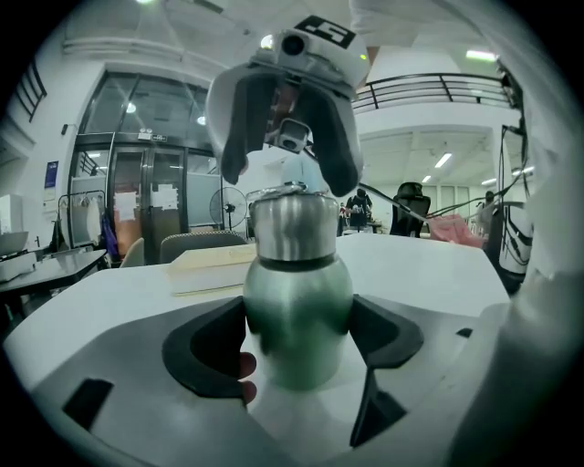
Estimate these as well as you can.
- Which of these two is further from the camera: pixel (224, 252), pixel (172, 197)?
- That's pixel (172, 197).
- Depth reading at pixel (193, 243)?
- Roughly 41.0 cm from the viewpoint.
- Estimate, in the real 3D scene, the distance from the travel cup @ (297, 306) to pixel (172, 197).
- That's roughly 355.1 cm.
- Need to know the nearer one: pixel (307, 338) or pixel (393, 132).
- Pixel (307, 338), I think.
